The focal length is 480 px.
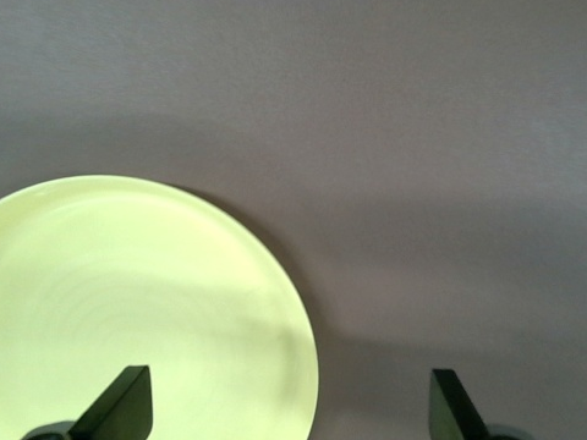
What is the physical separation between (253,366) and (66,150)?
0.431 ft

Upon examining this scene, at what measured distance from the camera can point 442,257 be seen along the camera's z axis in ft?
0.718

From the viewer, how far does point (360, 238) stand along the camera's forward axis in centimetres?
22.0

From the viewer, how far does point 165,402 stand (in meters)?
0.233

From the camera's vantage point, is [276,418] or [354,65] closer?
[354,65]

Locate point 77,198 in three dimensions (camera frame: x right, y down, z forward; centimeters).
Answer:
(-9.5, -1.0, 21.6)

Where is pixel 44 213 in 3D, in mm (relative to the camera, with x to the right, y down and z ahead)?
(-110, -3, 217)

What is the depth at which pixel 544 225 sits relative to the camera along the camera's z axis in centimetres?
21.4

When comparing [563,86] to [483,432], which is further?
[563,86]

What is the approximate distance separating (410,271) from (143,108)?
0.143 metres

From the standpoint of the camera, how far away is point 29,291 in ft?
0.742

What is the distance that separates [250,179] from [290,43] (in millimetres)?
63

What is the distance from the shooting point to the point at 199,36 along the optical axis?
0.210 metres

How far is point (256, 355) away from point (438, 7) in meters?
0.178

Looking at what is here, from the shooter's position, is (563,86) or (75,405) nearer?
(563,86)

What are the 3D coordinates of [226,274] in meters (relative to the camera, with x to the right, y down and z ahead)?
(-0.030, 0.025, 0.219)

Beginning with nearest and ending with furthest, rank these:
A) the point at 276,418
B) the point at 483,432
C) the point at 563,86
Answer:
the point at 483,432, the point at 563,86, the point at 276,418

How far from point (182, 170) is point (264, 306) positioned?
72 millimetres

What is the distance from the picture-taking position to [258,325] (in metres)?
0.222

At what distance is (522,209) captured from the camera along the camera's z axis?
0.213 meters

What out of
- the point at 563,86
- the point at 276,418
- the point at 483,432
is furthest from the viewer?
the point at 276,418

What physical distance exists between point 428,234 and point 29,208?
17.9cm

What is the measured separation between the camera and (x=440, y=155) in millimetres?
212
